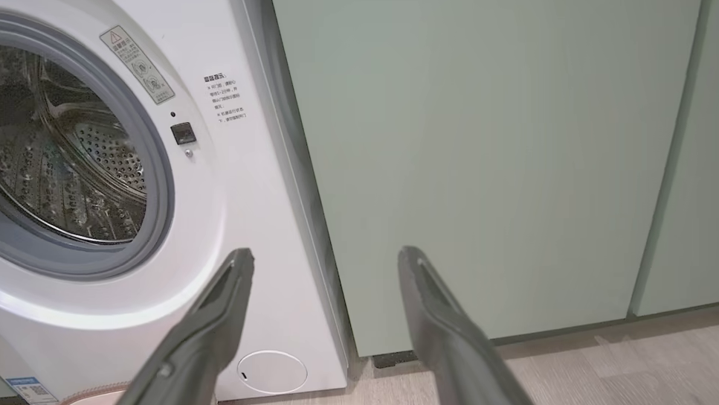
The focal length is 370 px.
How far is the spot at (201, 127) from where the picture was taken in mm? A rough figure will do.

roughly 403mm

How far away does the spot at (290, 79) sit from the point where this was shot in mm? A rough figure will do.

roughly 405mm

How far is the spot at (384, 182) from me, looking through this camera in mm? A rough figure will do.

roughly 445mm

